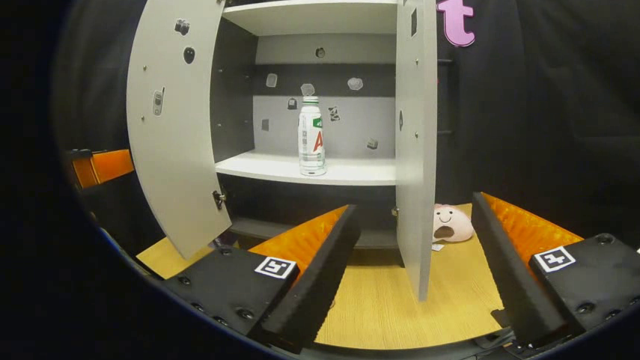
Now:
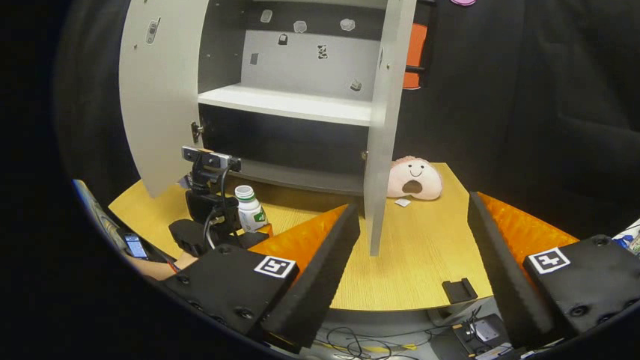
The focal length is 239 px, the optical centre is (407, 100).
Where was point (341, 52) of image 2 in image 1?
[353, 112]
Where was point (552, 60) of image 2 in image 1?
[559, 85]
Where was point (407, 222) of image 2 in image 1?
[445, 264]
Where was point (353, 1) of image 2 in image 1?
[357, 59]
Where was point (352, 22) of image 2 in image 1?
[359, 80]
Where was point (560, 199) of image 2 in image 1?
[592, 217]
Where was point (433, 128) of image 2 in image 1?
[454, 172]
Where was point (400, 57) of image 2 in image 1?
[430, 128]
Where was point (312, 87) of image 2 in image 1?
[329, 149]
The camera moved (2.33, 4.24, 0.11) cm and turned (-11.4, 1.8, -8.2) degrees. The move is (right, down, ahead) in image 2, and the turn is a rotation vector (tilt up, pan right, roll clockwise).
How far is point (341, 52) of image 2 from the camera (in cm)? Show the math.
In image 1: (353, 112)
Lens distortion: too large to triangulate
Estimated depth ≈ 78.7 cm
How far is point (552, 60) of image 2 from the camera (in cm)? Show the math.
In image 1: (559, 85)
Lens distortion: too large to triangulate
Estimated depth ≈ 96.6 cm
